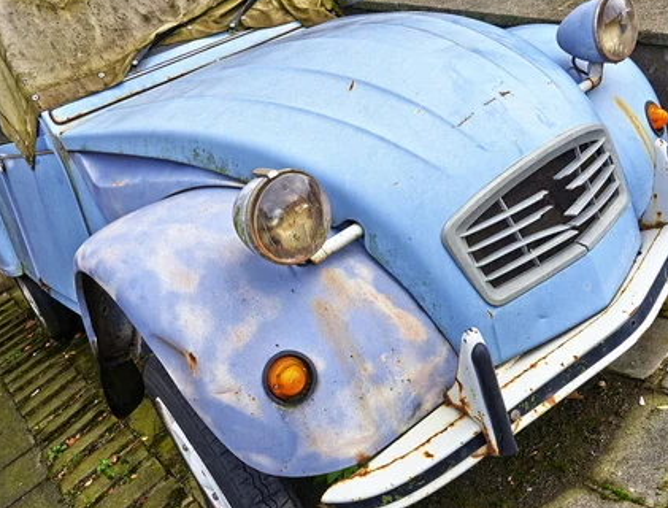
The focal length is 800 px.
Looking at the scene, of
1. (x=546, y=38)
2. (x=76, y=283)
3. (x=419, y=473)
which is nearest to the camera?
(x=419, y=473)

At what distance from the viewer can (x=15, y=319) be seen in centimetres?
569

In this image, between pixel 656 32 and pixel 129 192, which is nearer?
pixel 129 192

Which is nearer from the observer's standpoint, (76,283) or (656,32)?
(76,283)

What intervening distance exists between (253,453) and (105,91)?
6.23 ft

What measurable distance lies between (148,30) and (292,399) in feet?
6.93

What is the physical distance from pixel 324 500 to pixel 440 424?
0.38 metres

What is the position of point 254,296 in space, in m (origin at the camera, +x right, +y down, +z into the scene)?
(-0.22, 0.12, 2.26)

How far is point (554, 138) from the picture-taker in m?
2.50

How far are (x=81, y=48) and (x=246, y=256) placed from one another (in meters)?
1.65

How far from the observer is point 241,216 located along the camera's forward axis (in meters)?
2.11

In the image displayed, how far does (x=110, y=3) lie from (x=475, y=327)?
2.31 meters

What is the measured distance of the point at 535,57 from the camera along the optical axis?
2883mm

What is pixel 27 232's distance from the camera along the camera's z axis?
13.4ft

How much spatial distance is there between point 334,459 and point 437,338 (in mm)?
451

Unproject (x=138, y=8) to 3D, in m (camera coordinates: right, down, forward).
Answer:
(-0.89, -1.11, 3.61)

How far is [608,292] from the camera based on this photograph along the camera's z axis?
8.15 feet

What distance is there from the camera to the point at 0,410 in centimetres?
450

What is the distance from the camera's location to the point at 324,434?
2181 millimetres

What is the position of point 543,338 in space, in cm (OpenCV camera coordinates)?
(62, 25, 239)

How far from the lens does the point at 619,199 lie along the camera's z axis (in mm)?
2644

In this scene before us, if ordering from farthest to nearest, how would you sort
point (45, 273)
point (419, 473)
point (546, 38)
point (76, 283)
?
point (45, 273), point (546, 38), point (76, 283), point (419, 473)

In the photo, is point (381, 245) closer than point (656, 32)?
Yes
